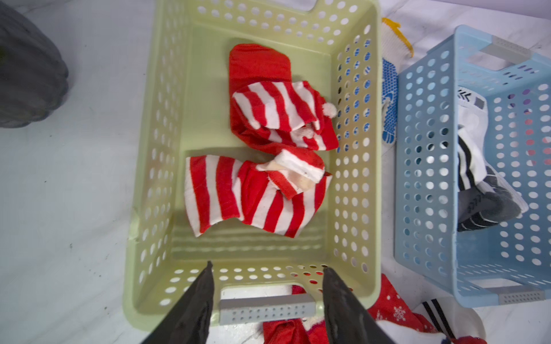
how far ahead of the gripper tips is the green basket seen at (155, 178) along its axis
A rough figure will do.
~8 centimeters
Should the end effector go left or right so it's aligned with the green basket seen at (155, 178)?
left
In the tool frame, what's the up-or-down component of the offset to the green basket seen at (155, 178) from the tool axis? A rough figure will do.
1 centimeter up
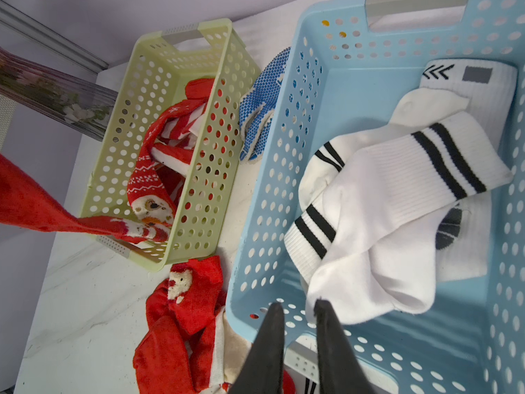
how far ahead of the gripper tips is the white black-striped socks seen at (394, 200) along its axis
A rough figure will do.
~11 centimeters
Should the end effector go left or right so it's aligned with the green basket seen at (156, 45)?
left
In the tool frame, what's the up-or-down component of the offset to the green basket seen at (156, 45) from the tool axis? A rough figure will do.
10 centimeters up
